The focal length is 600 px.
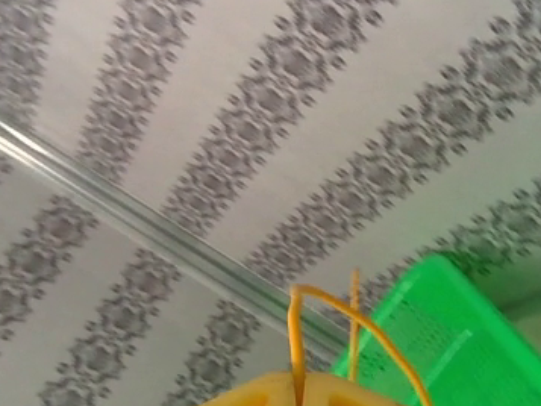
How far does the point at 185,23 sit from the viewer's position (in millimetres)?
555

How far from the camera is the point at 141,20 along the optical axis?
1.887ft

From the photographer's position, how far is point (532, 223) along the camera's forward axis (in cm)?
55.9

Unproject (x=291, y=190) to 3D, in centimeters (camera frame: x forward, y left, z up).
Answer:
(67.9, -2.5, 1.5)

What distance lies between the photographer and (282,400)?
82 mm

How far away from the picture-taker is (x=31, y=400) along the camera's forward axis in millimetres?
713

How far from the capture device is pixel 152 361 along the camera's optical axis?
2.579 feet

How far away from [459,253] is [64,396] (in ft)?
1.61

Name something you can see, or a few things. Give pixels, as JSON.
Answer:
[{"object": "yellow cable", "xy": [296, 341]}]

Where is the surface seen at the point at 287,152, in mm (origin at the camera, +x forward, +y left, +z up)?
(631, -18, 54)

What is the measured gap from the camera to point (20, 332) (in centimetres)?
73.8

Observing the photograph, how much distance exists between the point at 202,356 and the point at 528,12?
59.6 cm

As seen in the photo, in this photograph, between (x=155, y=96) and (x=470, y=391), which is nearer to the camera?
(x=470, y=391)

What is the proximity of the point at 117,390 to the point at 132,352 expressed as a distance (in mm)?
49

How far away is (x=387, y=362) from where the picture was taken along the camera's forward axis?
0.69m

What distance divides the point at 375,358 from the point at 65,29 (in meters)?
0.50

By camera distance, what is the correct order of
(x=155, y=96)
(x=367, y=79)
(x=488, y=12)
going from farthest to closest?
(x=155, y=96)
(x=367, y=79)
(x=488, y=12)

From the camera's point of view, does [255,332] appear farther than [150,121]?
Yes
